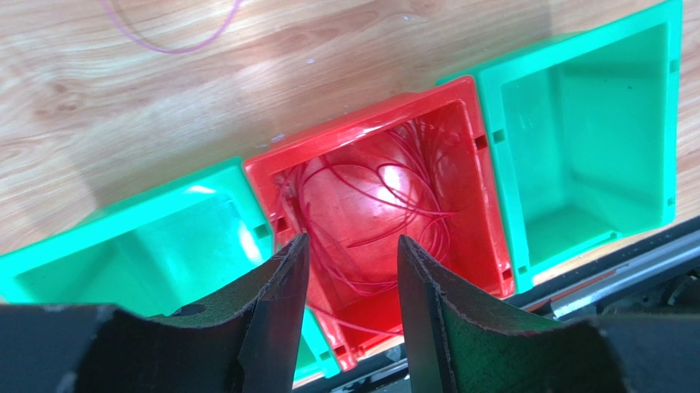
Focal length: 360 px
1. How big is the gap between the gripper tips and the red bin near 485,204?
~0.092 meters.
